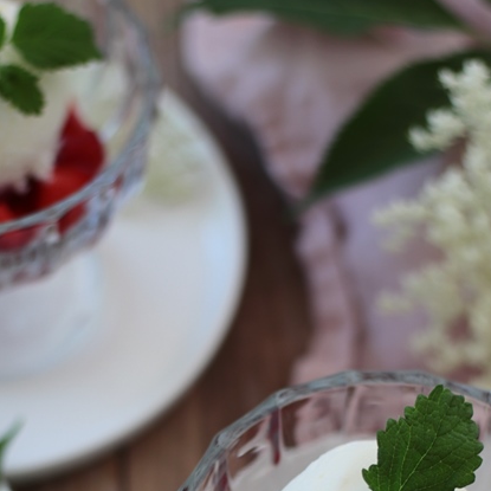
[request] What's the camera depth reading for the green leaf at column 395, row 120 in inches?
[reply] Roughly 18.2 in
